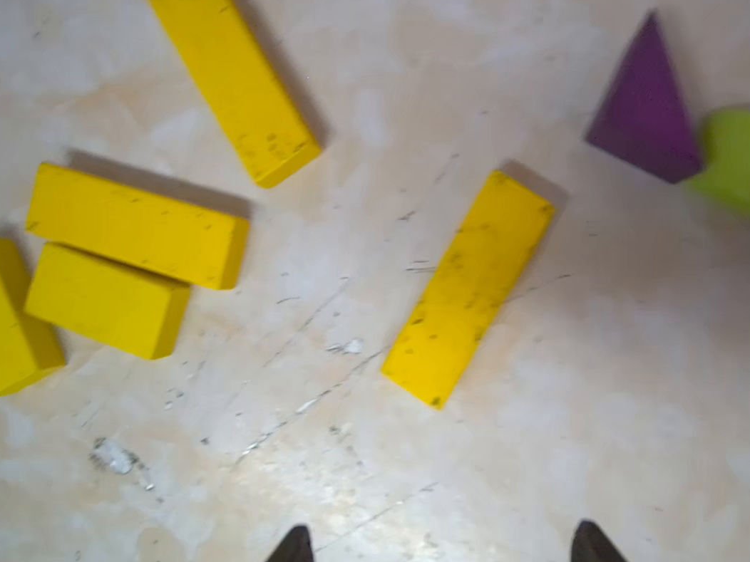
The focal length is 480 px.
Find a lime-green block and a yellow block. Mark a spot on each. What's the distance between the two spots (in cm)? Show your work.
Lime-green block: at (745, 141), depth ≈ 18.6 cm
Yellow block: at (502, 230), depth ≈ 19.5 cm
Difference in the image plane ≈ 9.8 cm
Depth difference = 19.5 − 18.6 = 0.9 cm
Straight-line distance = √(difference in the image plane² + depth difference²) = √(9.8² + 0.9²) = 9.8 cm
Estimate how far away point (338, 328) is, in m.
0.213
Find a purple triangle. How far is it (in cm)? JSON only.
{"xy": [640, 129], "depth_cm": 17.8}
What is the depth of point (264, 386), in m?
0.214
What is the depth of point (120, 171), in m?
0.220
